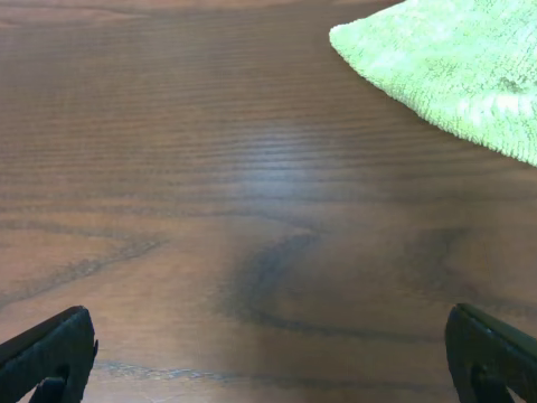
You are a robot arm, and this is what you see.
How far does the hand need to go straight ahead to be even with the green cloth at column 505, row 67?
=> about 15.8cm
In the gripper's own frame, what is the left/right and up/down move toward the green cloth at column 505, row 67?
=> right: 14.3cm, up: 5.4cm
